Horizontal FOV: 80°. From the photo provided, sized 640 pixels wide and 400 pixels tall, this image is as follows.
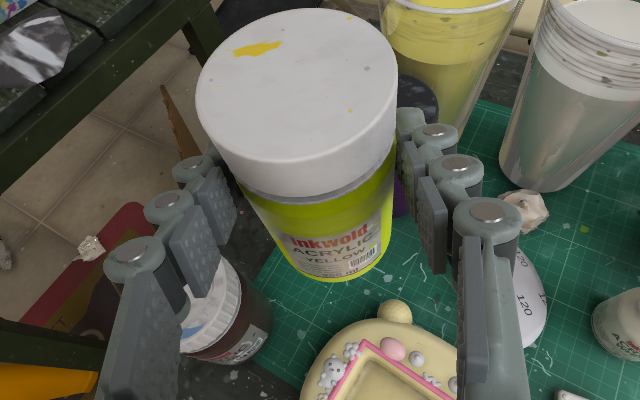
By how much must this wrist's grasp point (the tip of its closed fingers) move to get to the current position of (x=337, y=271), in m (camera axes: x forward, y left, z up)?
(0.031, -0.010, -0.047)

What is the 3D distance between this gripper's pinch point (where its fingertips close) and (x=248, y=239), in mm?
209

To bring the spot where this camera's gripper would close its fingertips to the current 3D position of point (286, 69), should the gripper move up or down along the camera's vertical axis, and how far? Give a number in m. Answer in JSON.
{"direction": "up", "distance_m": 0.025}

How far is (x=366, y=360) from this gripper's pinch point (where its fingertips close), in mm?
168

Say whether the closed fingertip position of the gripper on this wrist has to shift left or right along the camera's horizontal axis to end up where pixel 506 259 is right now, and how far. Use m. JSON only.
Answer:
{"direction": "right", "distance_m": 0.044}

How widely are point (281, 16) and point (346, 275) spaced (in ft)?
0.385

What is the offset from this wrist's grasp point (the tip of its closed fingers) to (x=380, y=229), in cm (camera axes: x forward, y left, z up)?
(1.4, -2.7, -2.6)

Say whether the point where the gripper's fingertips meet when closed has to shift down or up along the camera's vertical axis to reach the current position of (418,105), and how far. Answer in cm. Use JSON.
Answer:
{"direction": "up", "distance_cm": 4.6}

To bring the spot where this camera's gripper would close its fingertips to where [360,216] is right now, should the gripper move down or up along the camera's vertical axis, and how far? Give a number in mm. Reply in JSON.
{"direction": "down", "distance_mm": 20}

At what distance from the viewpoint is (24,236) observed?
897 mm

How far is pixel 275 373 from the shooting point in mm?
286

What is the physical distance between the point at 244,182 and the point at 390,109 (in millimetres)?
52

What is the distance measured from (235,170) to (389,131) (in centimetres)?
4.8

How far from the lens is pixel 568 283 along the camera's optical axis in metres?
0.286

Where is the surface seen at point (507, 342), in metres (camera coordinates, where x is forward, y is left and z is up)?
(0.069, -0.033, -0.025)

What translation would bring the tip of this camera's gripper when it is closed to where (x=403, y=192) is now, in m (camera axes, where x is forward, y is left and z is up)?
(0.137, -0.064, -0.008)

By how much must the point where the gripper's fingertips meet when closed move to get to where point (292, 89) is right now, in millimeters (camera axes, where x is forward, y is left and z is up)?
(-39, 6, 18)

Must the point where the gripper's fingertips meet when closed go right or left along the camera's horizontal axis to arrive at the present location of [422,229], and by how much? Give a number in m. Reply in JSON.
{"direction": "right", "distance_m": 0.031}

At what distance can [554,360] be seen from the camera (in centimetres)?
26.4

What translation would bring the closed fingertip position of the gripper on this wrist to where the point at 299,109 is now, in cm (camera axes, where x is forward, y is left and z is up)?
(-4.3, 0.4, 1.1)
